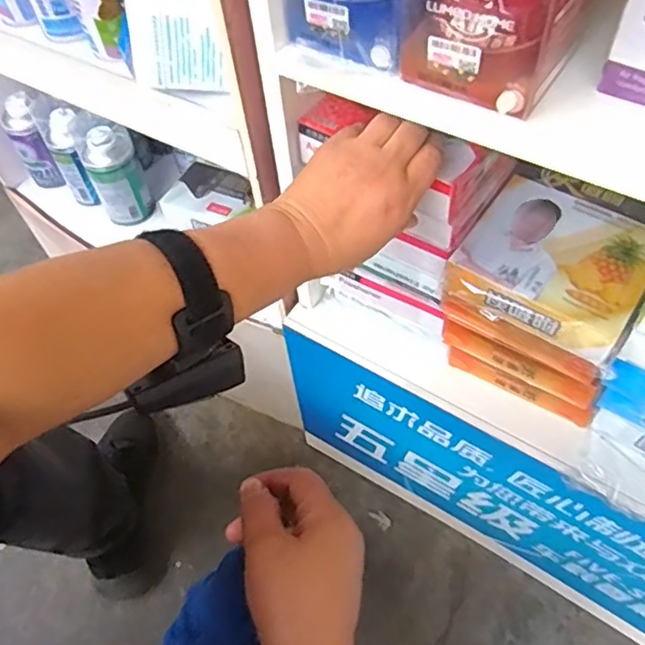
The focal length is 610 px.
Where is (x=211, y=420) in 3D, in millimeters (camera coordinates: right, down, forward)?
(-161, 143, 886)

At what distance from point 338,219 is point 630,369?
248mm

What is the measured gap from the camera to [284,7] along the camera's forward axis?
38.4cm

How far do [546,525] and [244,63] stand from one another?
1.652 ft

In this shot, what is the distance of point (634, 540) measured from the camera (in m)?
0.526

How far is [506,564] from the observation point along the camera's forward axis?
2.443 feet

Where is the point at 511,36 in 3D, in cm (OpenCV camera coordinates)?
(10.0, -15.0, 32.4)

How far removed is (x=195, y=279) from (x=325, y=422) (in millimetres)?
465

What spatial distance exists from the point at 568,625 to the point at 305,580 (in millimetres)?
553

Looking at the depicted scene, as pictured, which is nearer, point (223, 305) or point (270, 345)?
point (223, 305)

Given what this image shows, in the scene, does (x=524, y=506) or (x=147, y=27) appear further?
(x=524, y=506)

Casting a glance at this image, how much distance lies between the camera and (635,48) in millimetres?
325

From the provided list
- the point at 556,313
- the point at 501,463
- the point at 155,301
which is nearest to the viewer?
the point at 155,301

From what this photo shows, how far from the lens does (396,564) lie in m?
0.756

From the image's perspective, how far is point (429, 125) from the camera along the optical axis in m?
0.384

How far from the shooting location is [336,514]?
0.324 metres

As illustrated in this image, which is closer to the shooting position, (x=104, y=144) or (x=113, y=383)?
(x=113, y=383)

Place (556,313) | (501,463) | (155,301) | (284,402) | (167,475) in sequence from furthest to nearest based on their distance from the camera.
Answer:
1. (284,402)
2. (167,475)
3. (501,463)
4. (556,313)
5. (155,301)

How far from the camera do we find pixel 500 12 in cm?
30.6

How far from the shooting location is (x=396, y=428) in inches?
25.47

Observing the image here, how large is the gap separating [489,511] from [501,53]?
485 mm

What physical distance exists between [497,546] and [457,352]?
33.8cm

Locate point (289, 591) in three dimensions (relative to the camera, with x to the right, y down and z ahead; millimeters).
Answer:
(-16, 131, 293)
